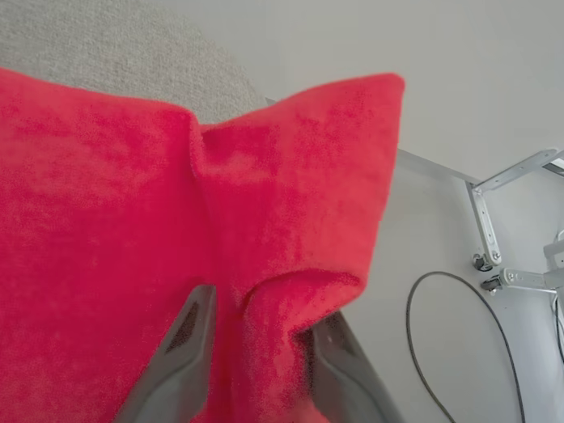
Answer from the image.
**Question:** What's the distance from my viewpoint to pixel (11, 287), in inches? Return JSON.
**Answer:** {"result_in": 5.2}

**Question:** Tell me how far it is between pixel (273, 64) and pixel (164, 47). Answer in inches. Return JSON.
**Answer:** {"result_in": 14.6}

**Question:** How much is the distance from pixel (355, 42) to pixel (192, 84), in inches? Return JSON.
**Answer:** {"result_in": 16.0}

**Question:** Of pixel (273, 64) and pixel (137, 44), which sits deeper in the scene? Return JSON.
**Answer:** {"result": "pixel (273, 64)"}

**Question:** Pixel (452, 68) or pixel (164, 47), which one's closer? Return JSON.
**Answer:** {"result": "pixel (164, 47)"}

**Question:** Depth of pixel (355, 42) from the viewer, in inches? Return JSON.
**Answer:** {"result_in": 23.8}

